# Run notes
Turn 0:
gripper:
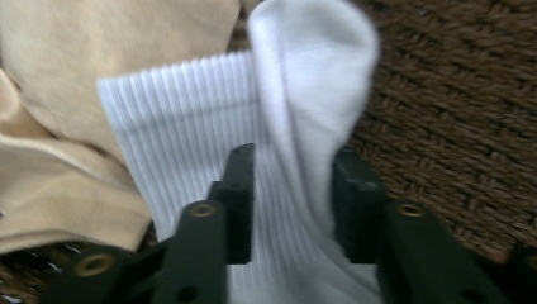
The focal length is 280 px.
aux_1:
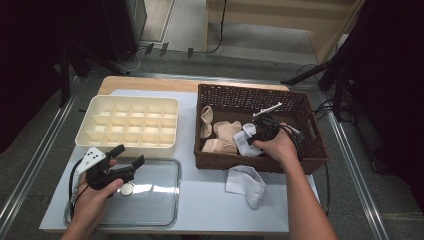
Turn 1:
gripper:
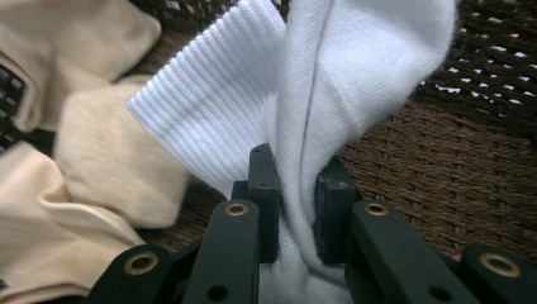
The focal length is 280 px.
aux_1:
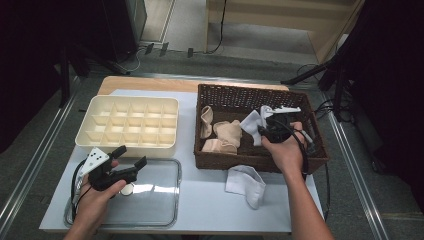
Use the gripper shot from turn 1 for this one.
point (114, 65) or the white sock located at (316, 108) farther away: Point (114, 65).
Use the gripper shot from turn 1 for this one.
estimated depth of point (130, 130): 0.156 m.
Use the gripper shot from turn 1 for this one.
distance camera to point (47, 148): 0.188 m.
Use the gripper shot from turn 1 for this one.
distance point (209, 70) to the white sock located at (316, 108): 0.042 m.
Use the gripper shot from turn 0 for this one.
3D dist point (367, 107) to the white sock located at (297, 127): 0.054 m.
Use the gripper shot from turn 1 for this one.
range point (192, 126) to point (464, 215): 0.187 m.
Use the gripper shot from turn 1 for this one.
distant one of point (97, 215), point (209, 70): Point (97, 215).
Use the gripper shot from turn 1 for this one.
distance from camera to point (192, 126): 0.108 m.
